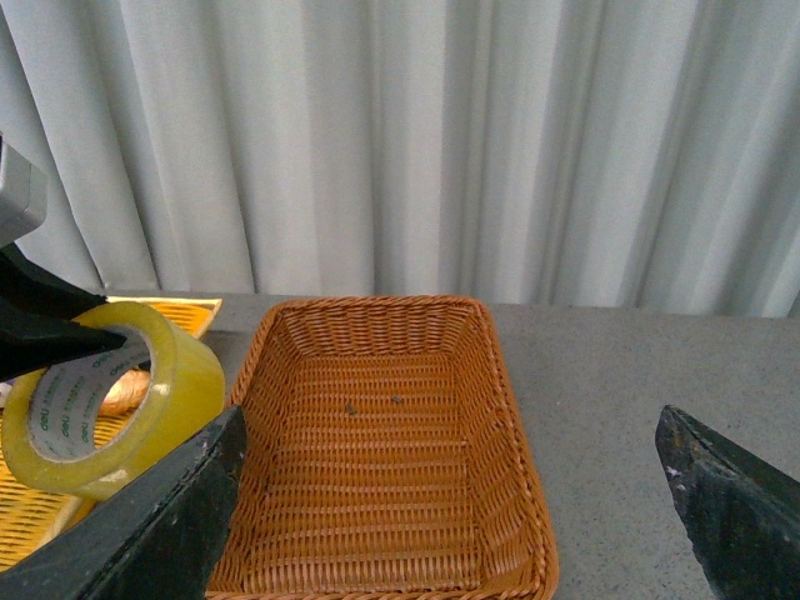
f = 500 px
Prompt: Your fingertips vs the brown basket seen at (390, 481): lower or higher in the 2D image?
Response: higher

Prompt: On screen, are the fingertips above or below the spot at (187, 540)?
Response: above

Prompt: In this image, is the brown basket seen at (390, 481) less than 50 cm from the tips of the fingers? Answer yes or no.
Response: yes

